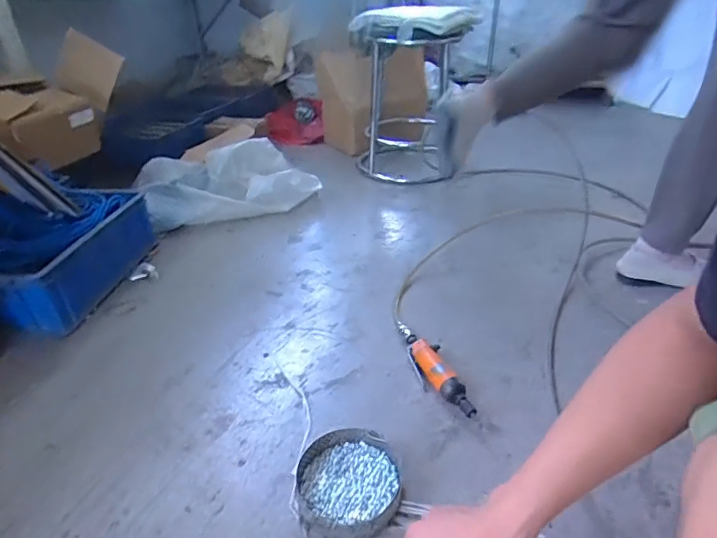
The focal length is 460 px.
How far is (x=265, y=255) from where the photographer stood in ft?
3.788

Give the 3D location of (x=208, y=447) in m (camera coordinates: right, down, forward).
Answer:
(-0.227, 0.269, 0.692)

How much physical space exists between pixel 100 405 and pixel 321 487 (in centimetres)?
41.2

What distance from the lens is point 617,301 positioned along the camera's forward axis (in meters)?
0.981

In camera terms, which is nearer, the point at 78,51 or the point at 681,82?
the point at 681,82

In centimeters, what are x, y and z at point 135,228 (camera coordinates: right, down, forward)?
(-54.2, -9.8, 111.2)

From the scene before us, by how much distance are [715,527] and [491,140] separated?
1.434m

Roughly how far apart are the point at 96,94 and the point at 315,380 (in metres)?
1.527

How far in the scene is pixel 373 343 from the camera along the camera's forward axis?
88.1 centimetres

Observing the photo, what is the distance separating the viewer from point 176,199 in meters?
1.284

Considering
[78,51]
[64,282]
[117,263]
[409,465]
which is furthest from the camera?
[78,51]

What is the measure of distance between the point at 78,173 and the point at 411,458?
132.4 centimetres

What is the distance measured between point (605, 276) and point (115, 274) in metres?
1.164

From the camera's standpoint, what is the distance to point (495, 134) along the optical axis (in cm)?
144.2

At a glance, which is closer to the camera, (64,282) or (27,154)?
(64,282)

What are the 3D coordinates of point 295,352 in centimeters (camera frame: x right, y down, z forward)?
(-12.0, 15.7, 86.4)

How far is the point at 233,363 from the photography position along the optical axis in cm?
84.2

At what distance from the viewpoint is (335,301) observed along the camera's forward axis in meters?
0.994

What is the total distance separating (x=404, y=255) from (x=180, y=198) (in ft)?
2.136

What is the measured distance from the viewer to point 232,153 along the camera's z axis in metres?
1.380

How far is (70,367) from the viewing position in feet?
2.753

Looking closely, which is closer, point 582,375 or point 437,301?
point 582,375

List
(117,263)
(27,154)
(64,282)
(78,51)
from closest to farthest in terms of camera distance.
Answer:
(64,282), (117,263), (27,154), (78,51)
